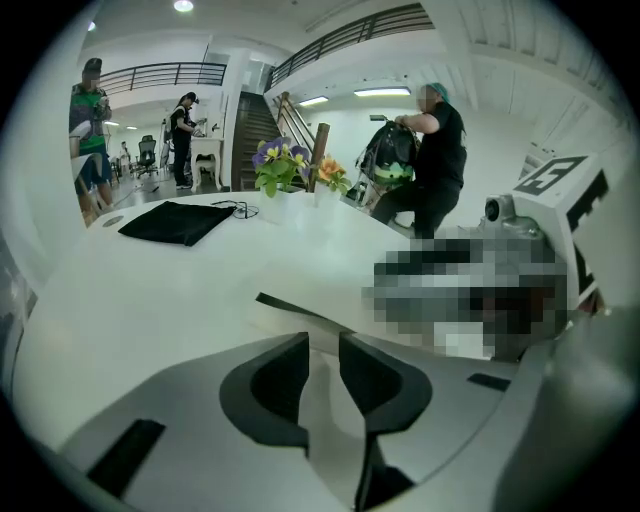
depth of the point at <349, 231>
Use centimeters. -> 34.1 centimeters
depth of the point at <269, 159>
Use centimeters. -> 20.4 centimeters
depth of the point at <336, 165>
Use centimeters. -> 35.1 centimeters
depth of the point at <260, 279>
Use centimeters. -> 16.8 centimeters
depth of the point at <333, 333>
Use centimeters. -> 13.3 centimeters
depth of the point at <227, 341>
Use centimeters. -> 10.4 centimeters
